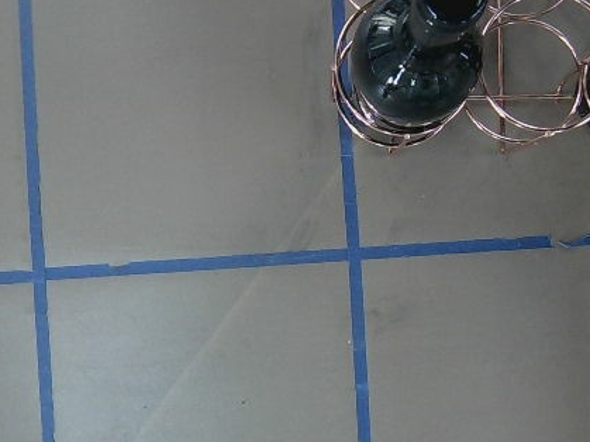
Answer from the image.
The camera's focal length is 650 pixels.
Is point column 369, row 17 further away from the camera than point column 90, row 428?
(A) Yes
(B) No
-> (B)
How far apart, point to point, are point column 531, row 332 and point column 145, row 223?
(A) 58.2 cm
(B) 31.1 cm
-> (B)
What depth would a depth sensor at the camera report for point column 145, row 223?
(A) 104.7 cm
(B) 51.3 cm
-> (B)
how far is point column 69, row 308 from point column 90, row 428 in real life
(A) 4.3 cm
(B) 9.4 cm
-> (B)
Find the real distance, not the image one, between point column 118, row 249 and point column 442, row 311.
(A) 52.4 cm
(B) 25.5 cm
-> (B)
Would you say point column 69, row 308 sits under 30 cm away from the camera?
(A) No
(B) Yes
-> (A)
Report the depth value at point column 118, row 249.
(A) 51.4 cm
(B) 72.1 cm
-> (A)
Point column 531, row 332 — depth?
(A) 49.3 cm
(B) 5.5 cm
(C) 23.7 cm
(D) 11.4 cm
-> (A)
